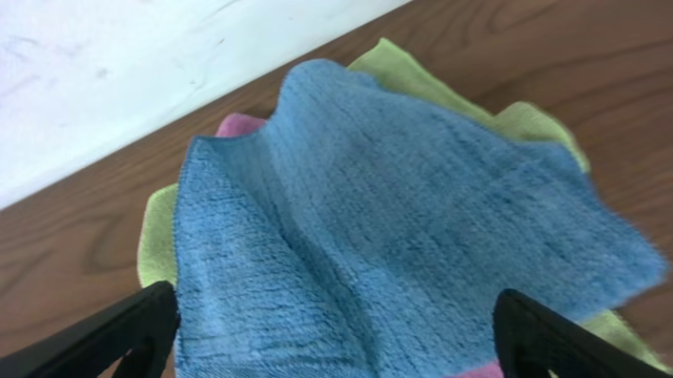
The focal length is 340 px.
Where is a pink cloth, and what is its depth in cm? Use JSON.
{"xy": [239, 125], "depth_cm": 25.9}
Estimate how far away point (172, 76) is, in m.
0.280
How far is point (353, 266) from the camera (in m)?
0.157
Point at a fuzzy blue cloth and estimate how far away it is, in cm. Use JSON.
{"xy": [368, 214], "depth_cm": 16.3}
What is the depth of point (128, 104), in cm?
28.9
